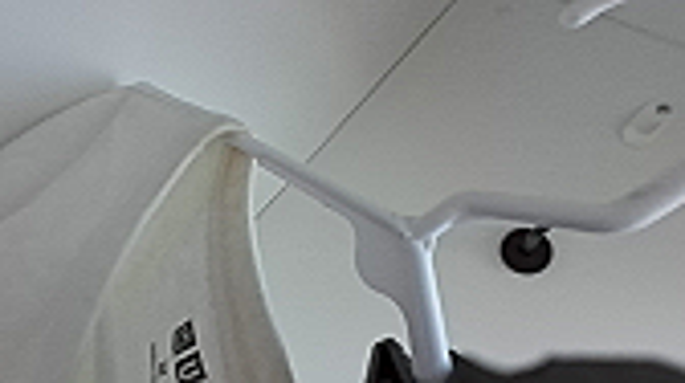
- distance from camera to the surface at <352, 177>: 0.408 metres
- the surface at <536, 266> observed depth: 0.372 metres
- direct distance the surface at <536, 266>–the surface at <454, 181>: 0.119 metres
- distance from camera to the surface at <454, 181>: 0.386 metres
